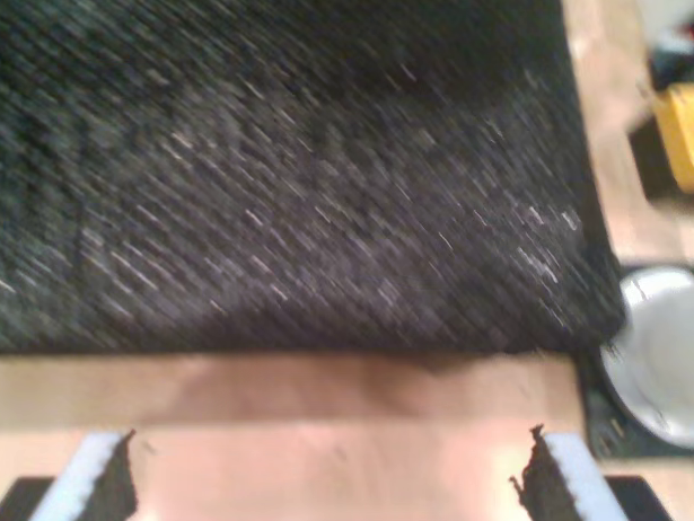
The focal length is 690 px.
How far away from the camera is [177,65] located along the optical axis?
38.8 centimetres

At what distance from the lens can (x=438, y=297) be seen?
36.6 centimetres

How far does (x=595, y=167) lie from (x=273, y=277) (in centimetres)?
30.2

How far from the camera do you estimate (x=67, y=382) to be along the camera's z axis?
398 mm

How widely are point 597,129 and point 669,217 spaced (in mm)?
87

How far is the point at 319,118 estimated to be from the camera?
1.287 ft

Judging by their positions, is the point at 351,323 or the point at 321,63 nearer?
the point at 351,323

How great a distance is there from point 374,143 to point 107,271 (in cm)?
16.1

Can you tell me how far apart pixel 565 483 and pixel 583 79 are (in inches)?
19.99

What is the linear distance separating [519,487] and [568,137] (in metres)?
0.224

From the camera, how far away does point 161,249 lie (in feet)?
1.133

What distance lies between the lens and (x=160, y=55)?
389mm

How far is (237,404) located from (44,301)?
0.135 metres

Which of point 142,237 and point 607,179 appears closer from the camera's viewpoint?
point 142,237

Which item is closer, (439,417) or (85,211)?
(85,211)

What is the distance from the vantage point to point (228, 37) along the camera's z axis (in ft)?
1.317

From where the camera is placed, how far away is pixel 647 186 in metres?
0.530

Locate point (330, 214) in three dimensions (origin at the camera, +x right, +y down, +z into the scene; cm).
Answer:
(-0.9, -2.5, 36.9)

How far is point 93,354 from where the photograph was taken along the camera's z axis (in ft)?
1.098

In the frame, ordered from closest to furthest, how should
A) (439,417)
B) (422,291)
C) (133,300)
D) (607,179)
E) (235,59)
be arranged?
(133,300), (422,291), (235,59), (439,417), (607,179)

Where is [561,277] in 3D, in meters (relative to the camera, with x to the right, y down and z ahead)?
(0.120, 0.010, 0.388)

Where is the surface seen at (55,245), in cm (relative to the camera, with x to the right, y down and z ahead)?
(-14.2, -0.7, 33.9)

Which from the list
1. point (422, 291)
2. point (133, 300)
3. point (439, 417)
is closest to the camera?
point (133, 300)
